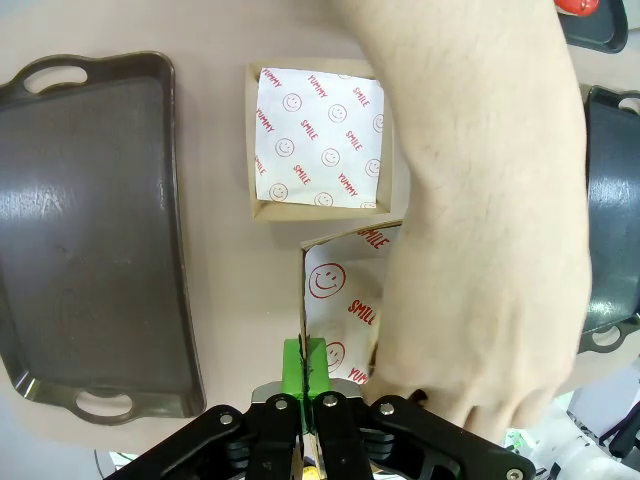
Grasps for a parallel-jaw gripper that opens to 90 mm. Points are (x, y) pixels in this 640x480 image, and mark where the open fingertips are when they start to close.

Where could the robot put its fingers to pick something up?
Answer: [[239, 188], [268, 185]]

